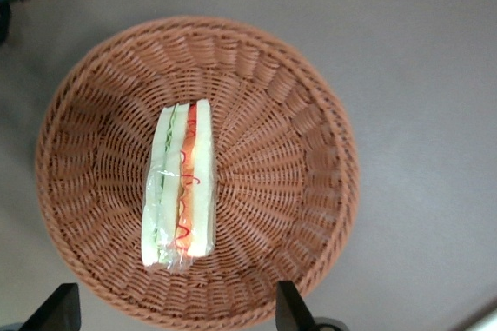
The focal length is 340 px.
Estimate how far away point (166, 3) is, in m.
0.323
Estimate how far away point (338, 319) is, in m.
0.382
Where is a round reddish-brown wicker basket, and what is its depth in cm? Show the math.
Position in the image: (287, 165)
Opposite edges: (36, 174), (358, 174)
Size in the image = 358 - 36 = 322 px
Real size ≈ 28.8 cm
Distance = focal length * real size / size in the image = 340 * 28.8 / 322 = 30.4 cm
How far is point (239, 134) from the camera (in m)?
0.327
